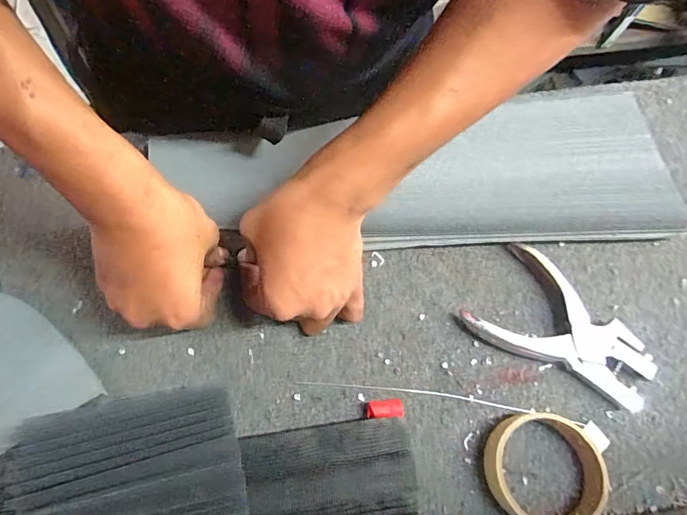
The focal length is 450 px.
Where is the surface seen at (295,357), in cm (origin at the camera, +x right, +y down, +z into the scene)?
(-4.3, 8.7, 38.5)

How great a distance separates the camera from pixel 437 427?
376 mm

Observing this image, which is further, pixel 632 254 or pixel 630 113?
pixel 630 113

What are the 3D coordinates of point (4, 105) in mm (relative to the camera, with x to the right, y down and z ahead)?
(-182, -81, 227)

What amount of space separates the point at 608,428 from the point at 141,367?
39.4cm

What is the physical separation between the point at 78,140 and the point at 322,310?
0.637ft

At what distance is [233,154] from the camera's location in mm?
428

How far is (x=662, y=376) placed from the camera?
409 millimetres

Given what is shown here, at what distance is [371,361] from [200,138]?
0.866 ft

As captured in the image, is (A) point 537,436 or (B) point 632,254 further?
(B) point 632,254

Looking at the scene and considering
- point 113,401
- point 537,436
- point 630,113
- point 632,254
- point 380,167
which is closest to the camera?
point 380,167

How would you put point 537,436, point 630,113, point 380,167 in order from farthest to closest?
point 630,113 > point 537,436 > point 380,167

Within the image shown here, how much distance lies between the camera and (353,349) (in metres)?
0.394

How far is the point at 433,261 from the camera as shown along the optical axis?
43.4cm

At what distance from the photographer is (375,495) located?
31.5 cm

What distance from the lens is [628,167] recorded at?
0.472 m

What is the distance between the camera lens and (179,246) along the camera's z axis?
0.300 meters

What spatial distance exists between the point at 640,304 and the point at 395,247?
8.97 inches

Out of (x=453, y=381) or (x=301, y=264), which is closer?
(x=301, y=264)

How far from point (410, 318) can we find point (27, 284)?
1.129 feet

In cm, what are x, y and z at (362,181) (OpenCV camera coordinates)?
(1.1, -5.0, 29.9)

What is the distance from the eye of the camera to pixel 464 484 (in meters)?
0.362

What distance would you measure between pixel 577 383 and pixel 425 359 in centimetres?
12.9
